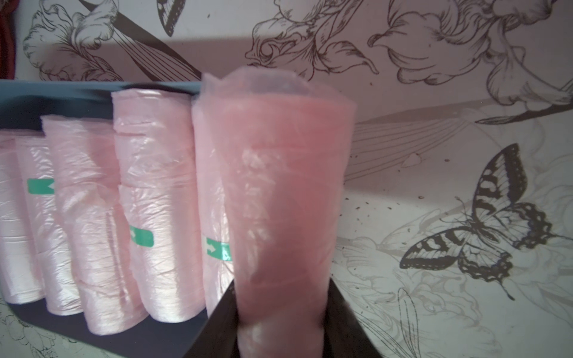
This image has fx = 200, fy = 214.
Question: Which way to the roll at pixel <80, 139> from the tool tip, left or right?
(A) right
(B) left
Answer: B

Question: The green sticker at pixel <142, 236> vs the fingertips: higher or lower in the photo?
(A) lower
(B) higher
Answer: B

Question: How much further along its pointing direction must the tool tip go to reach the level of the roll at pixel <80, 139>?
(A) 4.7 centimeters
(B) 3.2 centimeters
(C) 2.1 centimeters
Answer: A

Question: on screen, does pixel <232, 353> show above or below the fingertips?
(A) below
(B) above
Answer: A

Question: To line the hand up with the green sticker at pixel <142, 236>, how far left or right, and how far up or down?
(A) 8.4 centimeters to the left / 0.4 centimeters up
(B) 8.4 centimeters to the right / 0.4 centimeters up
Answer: A

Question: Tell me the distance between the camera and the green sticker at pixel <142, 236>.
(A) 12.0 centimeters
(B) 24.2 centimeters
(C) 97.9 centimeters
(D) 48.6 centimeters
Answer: A

